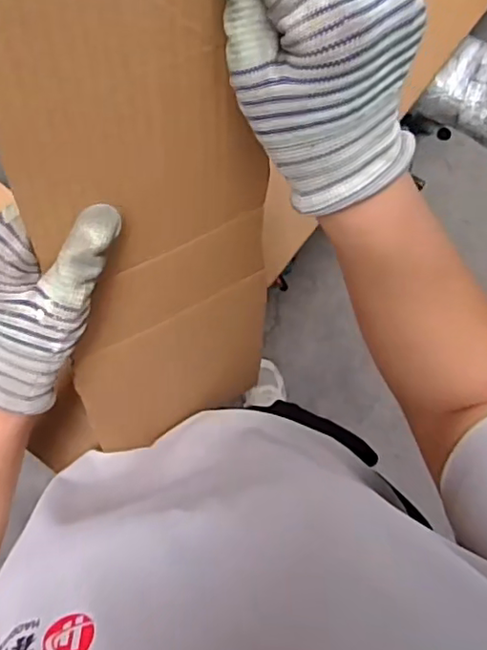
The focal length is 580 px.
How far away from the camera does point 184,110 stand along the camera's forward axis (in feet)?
0.90

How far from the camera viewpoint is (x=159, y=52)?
0.798 ft

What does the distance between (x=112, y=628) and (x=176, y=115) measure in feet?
0.76

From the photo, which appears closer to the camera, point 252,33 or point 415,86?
point 252,33

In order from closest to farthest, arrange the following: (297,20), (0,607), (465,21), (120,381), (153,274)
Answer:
(297,20) < (0,607) < (153,274) < (120,381) < (465,21)

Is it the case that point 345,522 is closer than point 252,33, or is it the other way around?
point 252,33

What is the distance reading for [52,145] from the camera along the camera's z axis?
244 mm

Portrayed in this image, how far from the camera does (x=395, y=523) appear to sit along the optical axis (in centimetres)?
29.7

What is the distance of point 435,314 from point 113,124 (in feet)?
0.63

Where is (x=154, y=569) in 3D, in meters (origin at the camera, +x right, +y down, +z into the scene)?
(-0.043, 0.115, 0.289)

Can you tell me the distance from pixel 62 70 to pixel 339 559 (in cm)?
24.1

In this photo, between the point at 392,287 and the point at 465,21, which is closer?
the point at 392,287

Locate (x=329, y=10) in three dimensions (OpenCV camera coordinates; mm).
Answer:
(30, -110, 195)

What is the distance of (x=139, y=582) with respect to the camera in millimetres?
283

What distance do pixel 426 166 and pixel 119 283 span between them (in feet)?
4.56

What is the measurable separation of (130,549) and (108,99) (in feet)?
0.72

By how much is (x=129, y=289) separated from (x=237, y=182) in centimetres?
9.1

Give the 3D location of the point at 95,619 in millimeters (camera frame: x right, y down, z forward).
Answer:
(-66, 128, 268)

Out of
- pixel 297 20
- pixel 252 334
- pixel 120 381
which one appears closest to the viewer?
pixel 297 20

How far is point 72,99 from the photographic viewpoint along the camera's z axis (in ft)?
0.76

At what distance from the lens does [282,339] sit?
140.2 cm

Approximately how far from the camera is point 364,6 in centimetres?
19.7

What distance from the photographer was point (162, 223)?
32.3 centimetres
